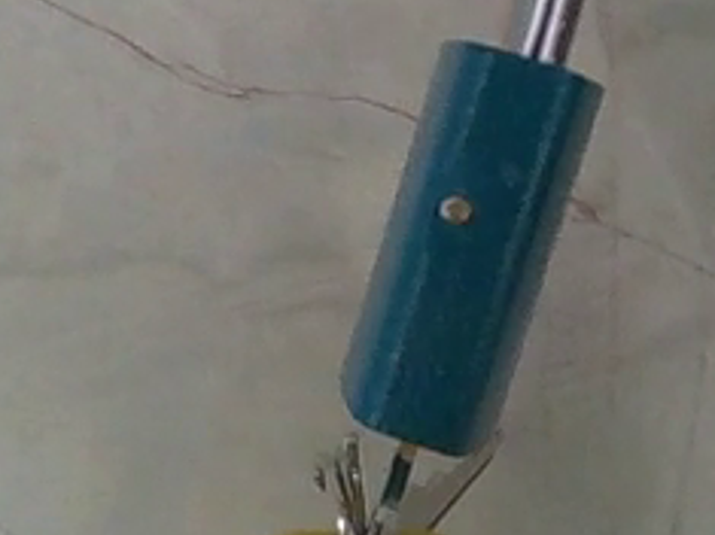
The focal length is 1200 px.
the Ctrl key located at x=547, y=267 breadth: Ctrl key not visible
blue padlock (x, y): x=470, y=244
